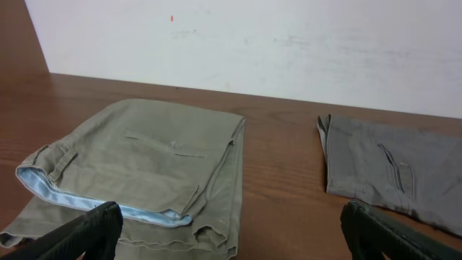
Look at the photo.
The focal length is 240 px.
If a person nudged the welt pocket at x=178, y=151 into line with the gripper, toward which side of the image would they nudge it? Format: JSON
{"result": "right"}
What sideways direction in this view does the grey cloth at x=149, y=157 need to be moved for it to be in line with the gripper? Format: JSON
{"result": "right"}
